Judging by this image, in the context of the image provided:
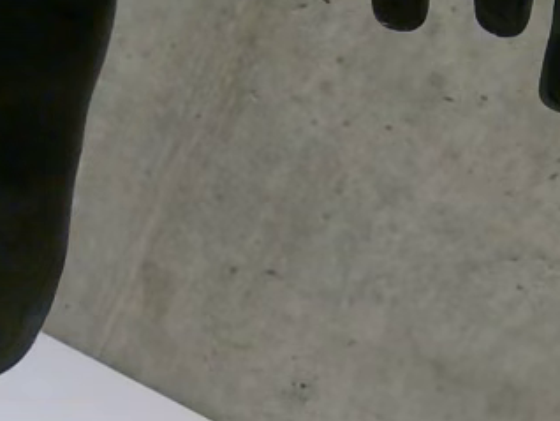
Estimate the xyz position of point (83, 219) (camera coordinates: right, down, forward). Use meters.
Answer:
(-0.198, 0.011, 0.742)

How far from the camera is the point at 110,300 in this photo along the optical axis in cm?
73.9

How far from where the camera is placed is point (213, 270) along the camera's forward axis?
70.7 cm

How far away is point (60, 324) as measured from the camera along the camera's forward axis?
75.3 centimetres

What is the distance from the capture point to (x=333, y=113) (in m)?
0.670

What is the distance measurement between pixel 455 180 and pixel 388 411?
0.234m

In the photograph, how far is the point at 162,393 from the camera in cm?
72.6

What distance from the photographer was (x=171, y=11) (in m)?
0.709

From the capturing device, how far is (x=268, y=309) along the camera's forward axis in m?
0.693

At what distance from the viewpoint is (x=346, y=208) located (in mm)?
669

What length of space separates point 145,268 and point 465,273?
1.058ft

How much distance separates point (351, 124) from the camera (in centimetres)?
66.6

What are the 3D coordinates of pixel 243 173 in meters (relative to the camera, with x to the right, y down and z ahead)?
(-0.033, -0.035, 0.696)

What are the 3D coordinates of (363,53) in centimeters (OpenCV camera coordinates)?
(7.9, -14.5, 66.1)

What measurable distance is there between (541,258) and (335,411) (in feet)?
0.824

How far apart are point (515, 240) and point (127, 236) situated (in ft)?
1.265

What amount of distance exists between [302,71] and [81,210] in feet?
0.876

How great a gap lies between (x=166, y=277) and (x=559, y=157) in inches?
15.77
